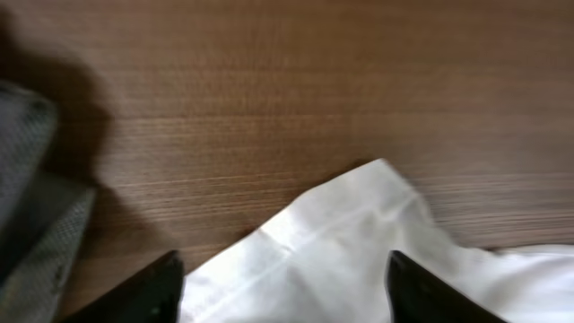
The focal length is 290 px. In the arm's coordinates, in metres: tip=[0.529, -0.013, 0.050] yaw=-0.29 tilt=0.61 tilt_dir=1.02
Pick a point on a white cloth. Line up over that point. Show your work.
White cloth: pixel (300, 274)
Spot straight below the gripper: (264, 239)
Offset right in the picture ~ 0.020 m
Offset up in the picture ~ -0.019 m
Picture right, in the arm's axes = (cos(yaw), sin(yaw)) = (cos(-0.29), sin(-0.29)) = (0.958, -0.286)
Picture up, in the arm's axes = (-sin(yaw), cos(yaw)) = (0.286, 0.958)
Move = offset right * picture right + offset up * picture up = 0.020 * (0.958, -0.286) + (-0.019) * (0.286, 0.958) = (0.014, -0.024) m
New position = tip + move = (0.529, -0.013) + (0.014, -0.024) = (0.543, -0.037) m
Length of the move = sqrt(0.014**2 + (-0.024)**2) = 0.028 m
Lined up to begin with (within 0.02 m)? 0.028 >= 0.02, so no
